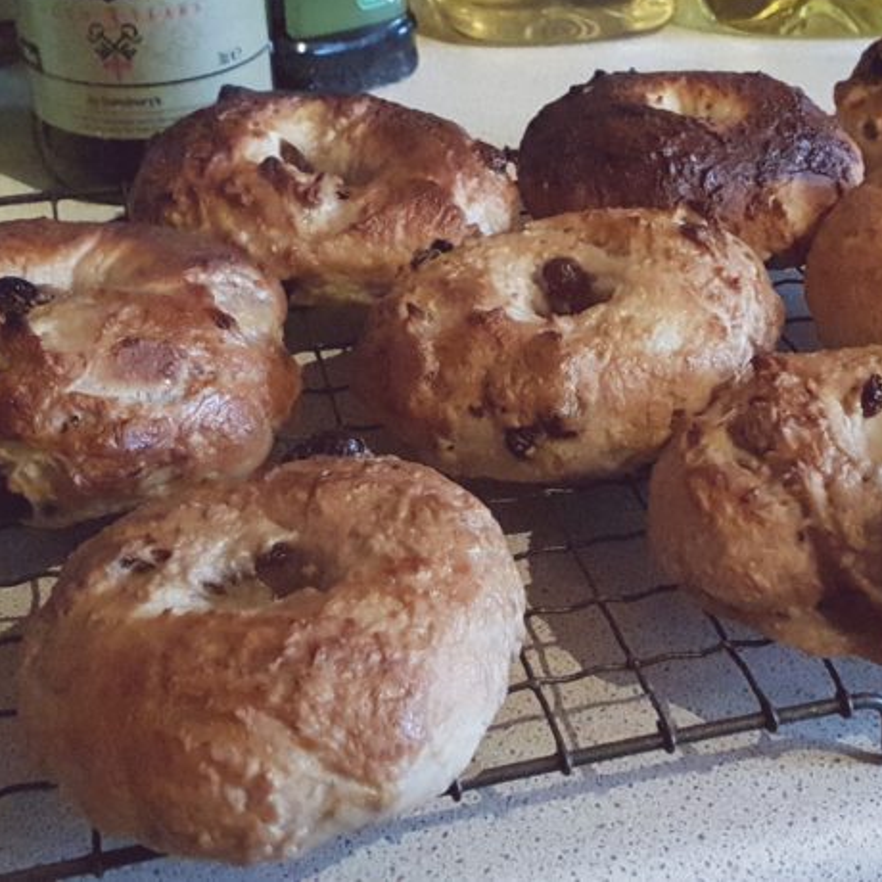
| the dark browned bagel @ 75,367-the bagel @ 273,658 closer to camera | the bagel |
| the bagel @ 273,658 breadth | 10.1 cm |
